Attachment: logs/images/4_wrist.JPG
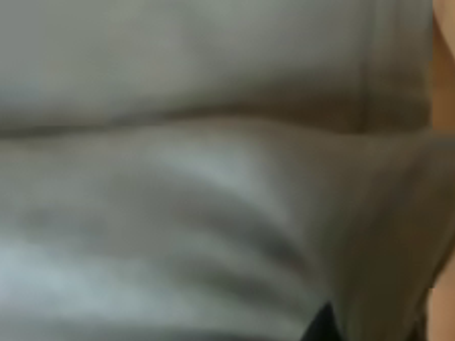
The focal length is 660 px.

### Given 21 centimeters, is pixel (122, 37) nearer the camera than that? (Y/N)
N.

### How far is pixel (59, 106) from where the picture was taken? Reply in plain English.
I'd estimate 32.6 centimeters.

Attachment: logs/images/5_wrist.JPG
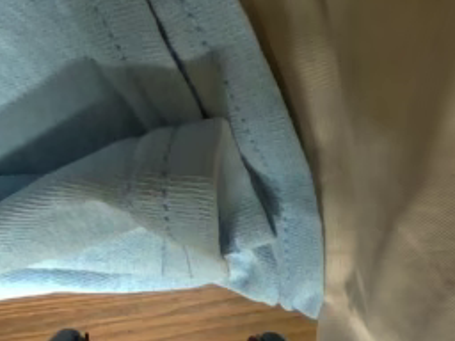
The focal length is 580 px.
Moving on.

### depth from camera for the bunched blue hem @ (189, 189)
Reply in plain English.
10.5 centimeters from the camera.

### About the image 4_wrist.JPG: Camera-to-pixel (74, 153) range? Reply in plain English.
Estimated at 31.3 centimeters.

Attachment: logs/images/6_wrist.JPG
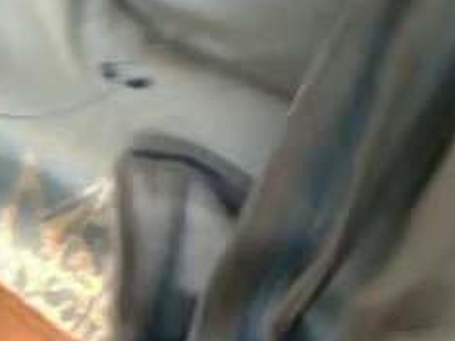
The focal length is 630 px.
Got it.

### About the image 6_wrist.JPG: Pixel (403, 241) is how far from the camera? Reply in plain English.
That's 13.4 centimeters.

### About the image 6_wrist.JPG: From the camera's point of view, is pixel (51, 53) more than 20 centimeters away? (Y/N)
N.

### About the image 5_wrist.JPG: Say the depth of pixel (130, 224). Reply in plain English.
Roughly 11.5 centimeters.

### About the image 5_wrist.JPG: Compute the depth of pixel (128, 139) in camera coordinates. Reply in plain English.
Depth: 11.4 centimeters.

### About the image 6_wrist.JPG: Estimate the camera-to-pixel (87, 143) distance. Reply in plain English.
About 14.2 centimeters.

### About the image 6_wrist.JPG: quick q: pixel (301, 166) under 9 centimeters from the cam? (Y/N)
N.

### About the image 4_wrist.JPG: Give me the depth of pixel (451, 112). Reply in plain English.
It's roughly 31.6 centimeters from the lens.

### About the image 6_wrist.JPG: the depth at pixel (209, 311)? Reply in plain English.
About 12.9 centimeters from the camera.

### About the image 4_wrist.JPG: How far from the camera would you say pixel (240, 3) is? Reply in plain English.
It's about 30.0 centimeters away.

